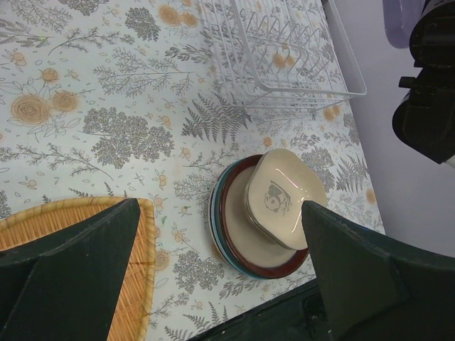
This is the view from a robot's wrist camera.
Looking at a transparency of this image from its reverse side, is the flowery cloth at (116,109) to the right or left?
right

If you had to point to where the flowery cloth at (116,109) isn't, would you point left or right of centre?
right

